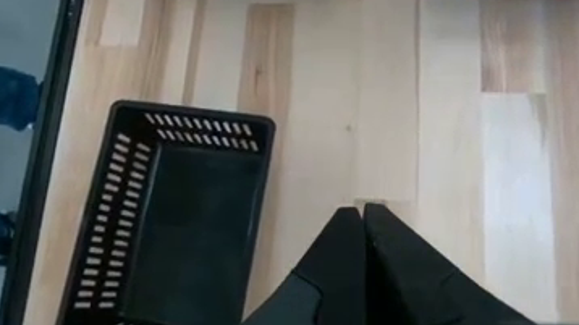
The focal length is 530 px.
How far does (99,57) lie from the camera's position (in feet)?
1.394

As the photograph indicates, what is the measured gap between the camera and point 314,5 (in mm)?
406

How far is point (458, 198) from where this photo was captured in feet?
1.165

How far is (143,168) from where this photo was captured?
38.4 centimetres

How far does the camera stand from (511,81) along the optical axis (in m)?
0.367

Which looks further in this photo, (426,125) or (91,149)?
(91,149)

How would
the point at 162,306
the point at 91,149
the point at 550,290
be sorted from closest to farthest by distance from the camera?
1. the point at 550,290
2. the point at 162,306
3. the point at 91,149

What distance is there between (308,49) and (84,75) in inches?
7.14

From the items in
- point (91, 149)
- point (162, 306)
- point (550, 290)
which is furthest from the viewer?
point (91, 149)

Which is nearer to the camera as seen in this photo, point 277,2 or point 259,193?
point 259,193

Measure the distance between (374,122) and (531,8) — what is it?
0.474ft

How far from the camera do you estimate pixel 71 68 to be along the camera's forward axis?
42.6cm

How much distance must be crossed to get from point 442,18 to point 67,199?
12.36 inches

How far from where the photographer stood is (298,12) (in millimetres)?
407

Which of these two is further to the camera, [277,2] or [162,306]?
[277,2]

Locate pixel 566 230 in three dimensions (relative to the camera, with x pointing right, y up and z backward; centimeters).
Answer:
(18.2, -4.4, -33.9)

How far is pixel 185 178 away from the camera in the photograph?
0.389m

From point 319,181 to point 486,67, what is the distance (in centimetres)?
14.6

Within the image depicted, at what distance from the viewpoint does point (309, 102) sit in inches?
15.28

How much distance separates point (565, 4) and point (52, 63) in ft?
1.320

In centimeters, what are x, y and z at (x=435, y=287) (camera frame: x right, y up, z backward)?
(2.0, -1.7, -7.0)

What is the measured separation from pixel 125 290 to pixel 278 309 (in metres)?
0.338

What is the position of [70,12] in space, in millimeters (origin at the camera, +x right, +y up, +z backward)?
(-184, 127, -440)
